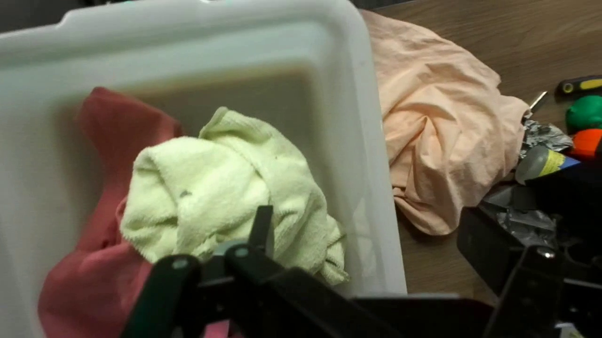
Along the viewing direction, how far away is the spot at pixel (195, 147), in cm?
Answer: 23.6
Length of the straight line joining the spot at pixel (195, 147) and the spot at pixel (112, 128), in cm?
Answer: 8.8
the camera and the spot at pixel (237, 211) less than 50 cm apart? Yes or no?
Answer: yes
